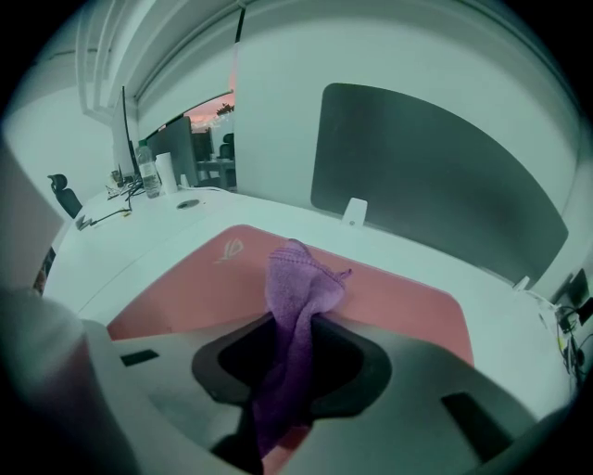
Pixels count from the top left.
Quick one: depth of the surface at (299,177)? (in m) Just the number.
0.532
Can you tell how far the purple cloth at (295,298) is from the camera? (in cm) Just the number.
9.8
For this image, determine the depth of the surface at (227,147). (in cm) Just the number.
146.7
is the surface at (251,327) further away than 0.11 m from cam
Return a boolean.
false
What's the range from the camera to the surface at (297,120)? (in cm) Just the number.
41.2
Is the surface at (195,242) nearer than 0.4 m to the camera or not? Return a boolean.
true
